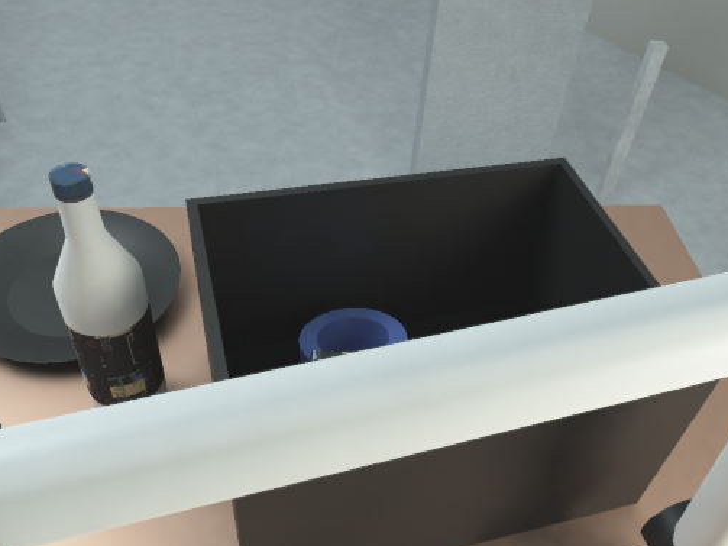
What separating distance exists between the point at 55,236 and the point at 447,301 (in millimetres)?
507

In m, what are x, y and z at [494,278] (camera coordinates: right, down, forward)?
(0.159, 0.007, 0.889)

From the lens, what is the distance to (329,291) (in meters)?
0.83

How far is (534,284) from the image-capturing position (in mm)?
881

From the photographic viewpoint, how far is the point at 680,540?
56.2cm

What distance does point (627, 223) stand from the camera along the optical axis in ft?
3.51

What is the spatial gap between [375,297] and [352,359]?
1.814 feet

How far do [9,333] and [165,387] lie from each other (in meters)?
0.20

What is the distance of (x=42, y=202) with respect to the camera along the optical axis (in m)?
2.34

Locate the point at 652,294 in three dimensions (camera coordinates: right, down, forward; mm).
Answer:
(129, 10, 326)

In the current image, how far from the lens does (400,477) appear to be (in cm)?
56.5

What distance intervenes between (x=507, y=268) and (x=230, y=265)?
33.2cm

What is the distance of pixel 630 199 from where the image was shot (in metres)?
2.55

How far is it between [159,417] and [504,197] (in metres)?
0.58

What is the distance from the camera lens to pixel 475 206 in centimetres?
79.5

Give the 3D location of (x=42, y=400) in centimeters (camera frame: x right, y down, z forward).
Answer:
(-34.2, 13.6, 79.2)

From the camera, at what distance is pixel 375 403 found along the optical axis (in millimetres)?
289

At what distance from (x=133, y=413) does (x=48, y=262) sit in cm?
72.0
